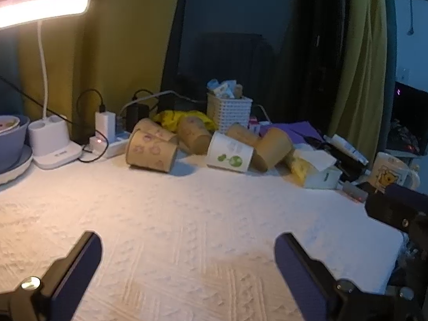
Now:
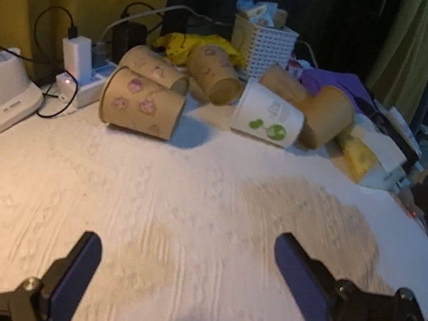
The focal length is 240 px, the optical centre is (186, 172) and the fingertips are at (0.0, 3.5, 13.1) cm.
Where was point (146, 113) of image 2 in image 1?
[155, 153]
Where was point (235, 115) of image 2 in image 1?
[208, 154]
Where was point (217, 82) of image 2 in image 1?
[196, 138]
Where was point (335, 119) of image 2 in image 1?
[278, 148]
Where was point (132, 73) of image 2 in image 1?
[143, 132]
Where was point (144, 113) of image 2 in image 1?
[153, 154]
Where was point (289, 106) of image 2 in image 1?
[243, 144]
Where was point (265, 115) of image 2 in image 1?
[226, 150]
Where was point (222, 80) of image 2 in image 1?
[199, 136]
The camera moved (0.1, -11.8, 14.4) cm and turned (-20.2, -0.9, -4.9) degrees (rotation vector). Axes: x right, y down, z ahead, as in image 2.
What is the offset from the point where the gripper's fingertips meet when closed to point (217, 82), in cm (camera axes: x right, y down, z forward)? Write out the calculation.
Same point in image 1: (196, 138)
Lens distortion: too large to triangulate
Estimated depth ≈ 30.8 cm
Right of the camera ≈ 4.2 cm
Down from the camera ≈ -12.1 cm
From the fingertips = (right, down, depth) - fingertips = (4.2, -12.1, 30.8) - (0.0, 3.5, 13.1) = (4.2, -15.6, 17.7) cm
Is that point where the fingertips would close? no
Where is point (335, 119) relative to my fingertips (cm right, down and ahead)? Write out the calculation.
Same point in image 1: (278, 148)
Lens distortion: too large to triangulate
Estimated depth ≈ 27.0 cm
Right of the camera ≈ 19.9 cm
Down from the camera ≈ -7.1 cm
From the fingertips = (right, down, depth) - fingertips = (19.9, -7.1, 27.0) - (0.0, 3.5, 13.1) = (19.9, -10.6, 13.9) cm
Is that point where the fingertips would close? no
